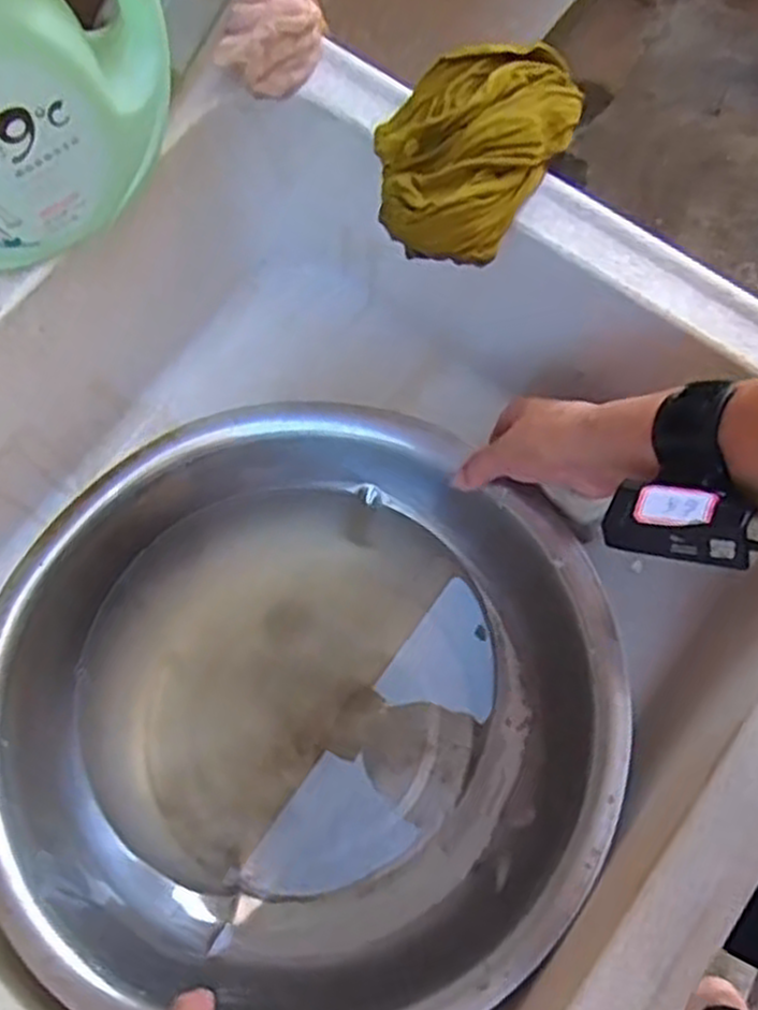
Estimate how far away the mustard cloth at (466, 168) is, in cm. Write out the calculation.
Endpoints: (481, 45), (481, 266)
Real span: about 13.1 cm
Apparent span = 266 - 45 = 221 px
Focal length: about 840 px
Distance = focal length * real span / apparent span = 840 * 13.1 / 221 = 49.8 cm
